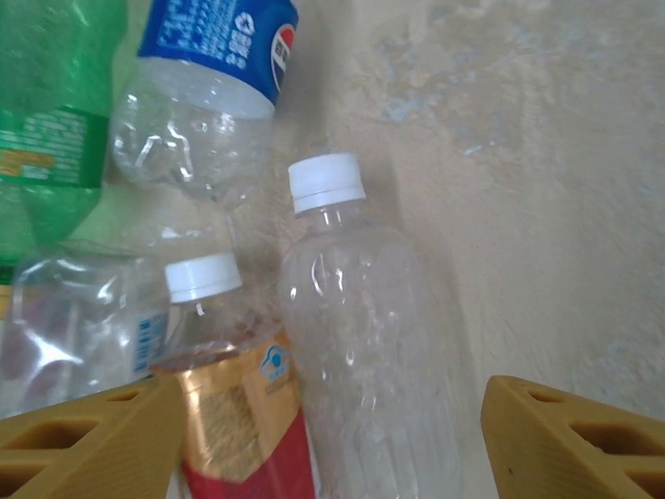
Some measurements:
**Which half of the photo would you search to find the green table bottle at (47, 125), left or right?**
Left

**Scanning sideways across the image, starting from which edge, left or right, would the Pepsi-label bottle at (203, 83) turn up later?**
Right

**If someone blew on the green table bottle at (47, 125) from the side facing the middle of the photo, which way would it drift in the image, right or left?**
Left

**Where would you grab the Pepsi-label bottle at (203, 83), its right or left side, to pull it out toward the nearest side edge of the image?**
Left

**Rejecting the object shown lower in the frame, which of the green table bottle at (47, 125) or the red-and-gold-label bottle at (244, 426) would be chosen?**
The green table bottle

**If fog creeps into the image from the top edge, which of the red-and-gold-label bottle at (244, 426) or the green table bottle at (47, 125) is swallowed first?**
The green table bottle

